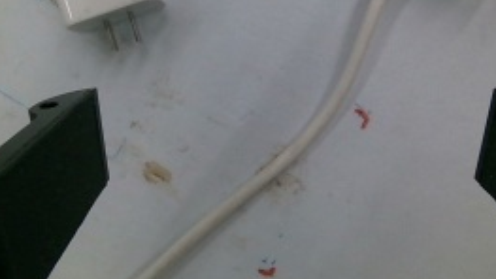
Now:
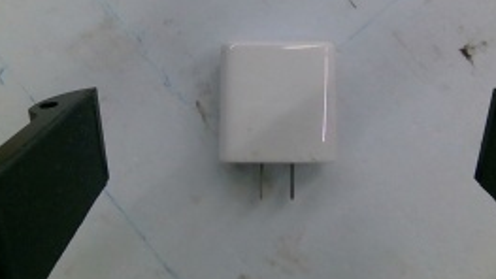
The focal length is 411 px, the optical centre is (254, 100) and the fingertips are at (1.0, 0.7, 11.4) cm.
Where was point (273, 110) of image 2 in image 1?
out of view
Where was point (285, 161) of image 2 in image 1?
[113, 9]
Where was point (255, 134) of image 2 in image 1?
out of view
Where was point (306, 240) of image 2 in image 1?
[173, 78]
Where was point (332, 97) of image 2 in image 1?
out of view
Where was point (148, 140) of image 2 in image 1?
[20, 40]
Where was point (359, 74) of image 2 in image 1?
out of view
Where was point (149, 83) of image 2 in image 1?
out of view
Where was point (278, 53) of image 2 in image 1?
out of view
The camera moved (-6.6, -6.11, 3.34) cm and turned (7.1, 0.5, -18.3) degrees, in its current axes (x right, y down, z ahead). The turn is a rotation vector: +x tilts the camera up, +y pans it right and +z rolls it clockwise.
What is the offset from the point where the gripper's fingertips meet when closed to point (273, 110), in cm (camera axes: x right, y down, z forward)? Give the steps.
In image 1: out of view, so can't triangulate
Estimated depth ≈ 16.4 cm
Right of the camera = (x − centre x) × depth / focal length = (273 − 254) × 16.4 / 411 = 0.8 cm
Down from the camera = (y − centre y) × depth / focal length = (110 − 100) × 16.4 / 411 = 0.4 cm
Offset = (right, down, depth) − fingertips = (0.8, 0.4, 16.4) − (1.0, 0.7, 11.4) = (-0.2, -0.3, 5.0) cm
Between the fingers? no
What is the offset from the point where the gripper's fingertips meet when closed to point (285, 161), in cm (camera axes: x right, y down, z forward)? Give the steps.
In image 1: (113, 9)
Lens distortion: small
Without the rotation = (113, 9) rotated by (-7.1, -0.5, 18.3) degrees = (140, 21)
Shift in x = 140 − 285 = -145 px
Pixels from centre = 140 − 254 = -114 px
Depth = (focal length × move right − pixels from centre × move ahead) / shift = (411 × (-6.6) − (-114) × 3.34) / (-145) = (-2712.6 − (-380.76)) / (-145) = -2331.84 / (-145) = 16.1 cm
Right of the camera = (x − centre x) × depth / focal length = (285 − 254) × 16.1 / 411 = 1.2 cm
Down from the camera = (y − centre y) × depth / focal length = (161 − 100) × 16.1 / 411 = 2.4 cm
Offset = (right, down, depth) − fingertips = (1.2, 2.4, 16.1) − (1.0, 0.7, 11.4) = (0.2, 1.7, 4.7) cm
Between the fingers? no
